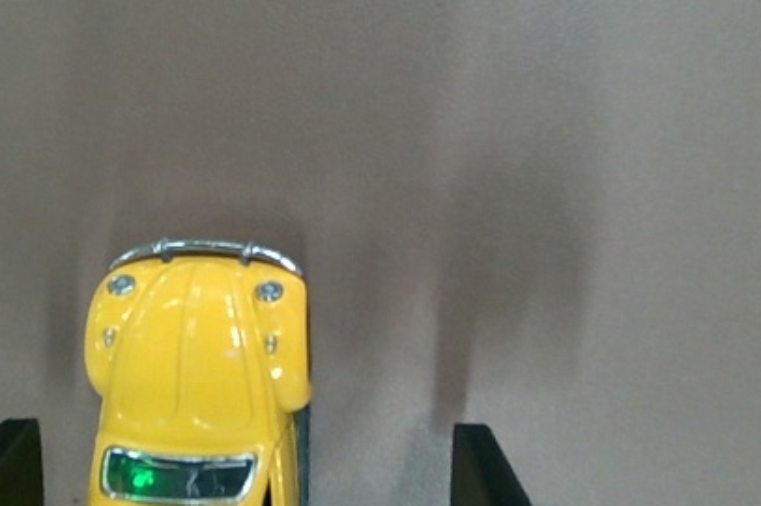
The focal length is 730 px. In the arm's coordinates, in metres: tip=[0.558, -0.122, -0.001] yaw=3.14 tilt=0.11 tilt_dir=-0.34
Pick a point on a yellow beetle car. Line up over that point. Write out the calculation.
Yellow beetle car: pixel (195, 323)
Spot straight below the gripper: (254, 441)
Error right in the picture ≈ -0.008 m
Error up in the picture ≈ 0.032 m
Picture right, in the arm's axes = (cos(yaw), sin(yaw)) = (cos(3.14), sin(3.14)) = (-1.000, 0.002)
Picture up, in the arm's axes = (-sin(yaw), cos(yaw)) = (-0.002, -1.000)
Move = error right × picture right + error up × picture up = -0.008 × (-1.000, 0.002) + 0.032 × (-0.002, -1.000) = (0.008, -0.032) m
New position = tip + move = (0.558, -0.122) + (0.008, -0.032) = (0.566, -0.154) m
Length of the move = √(0.008² + (-0.032)²) = 0.033 m
Already lined up (within 0.02 m)? 0.033 ≥ 0.02, so no
